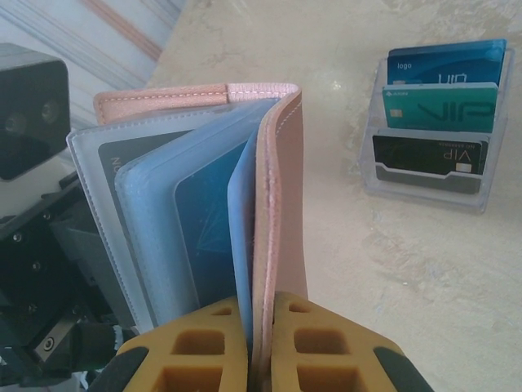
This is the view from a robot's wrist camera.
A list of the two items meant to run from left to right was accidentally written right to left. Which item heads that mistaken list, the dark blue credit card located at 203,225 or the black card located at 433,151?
the black card

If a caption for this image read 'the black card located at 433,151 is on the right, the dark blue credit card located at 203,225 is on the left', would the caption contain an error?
no

